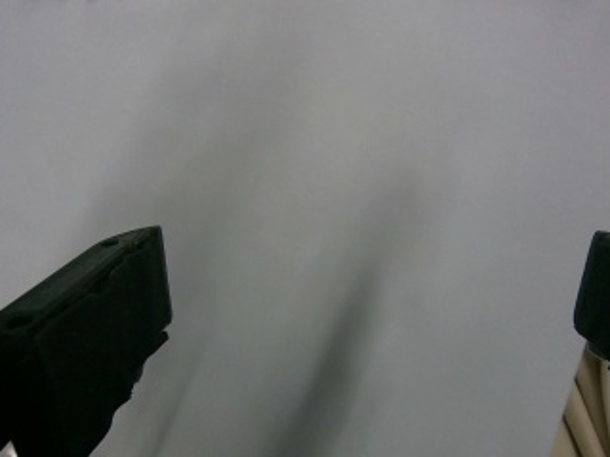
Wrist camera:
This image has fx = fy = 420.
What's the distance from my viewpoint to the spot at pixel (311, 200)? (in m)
0.187m
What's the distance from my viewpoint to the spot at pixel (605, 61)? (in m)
0.193m
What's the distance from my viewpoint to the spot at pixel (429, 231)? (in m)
0.184m
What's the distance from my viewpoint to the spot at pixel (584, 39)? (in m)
0.195m
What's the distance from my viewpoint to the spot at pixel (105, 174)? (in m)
0.189m
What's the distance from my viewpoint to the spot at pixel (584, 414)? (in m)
0.206m
